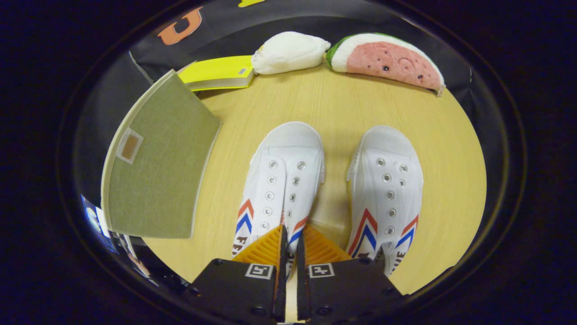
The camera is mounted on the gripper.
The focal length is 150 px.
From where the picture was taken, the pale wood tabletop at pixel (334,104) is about 21.7 centimetres away.
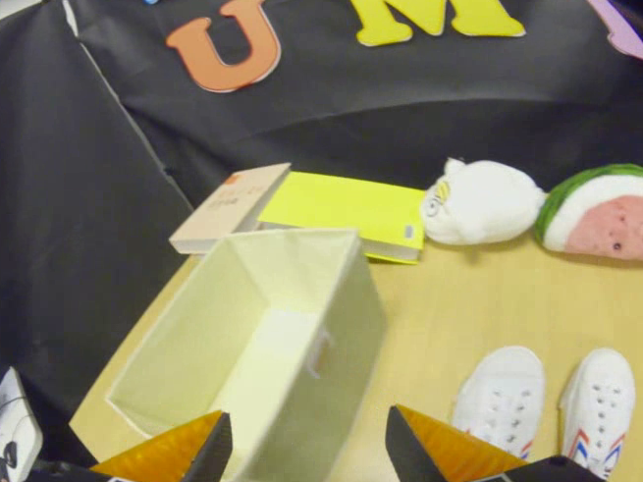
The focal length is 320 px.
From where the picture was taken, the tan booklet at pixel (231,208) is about 54.3 centimetres away.
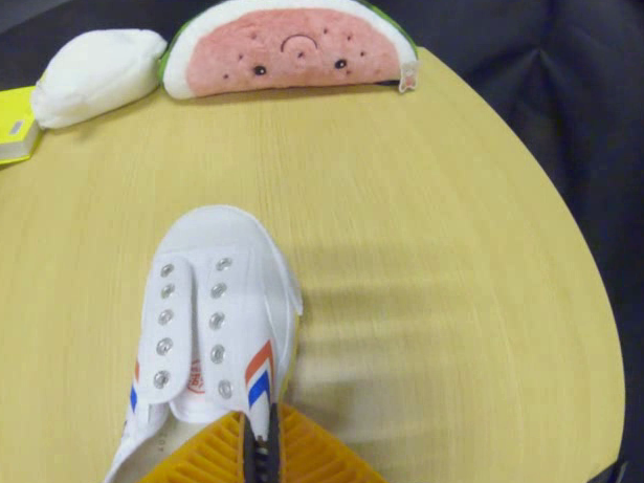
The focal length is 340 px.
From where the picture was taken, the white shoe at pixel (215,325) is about 14.1 centimetres away.
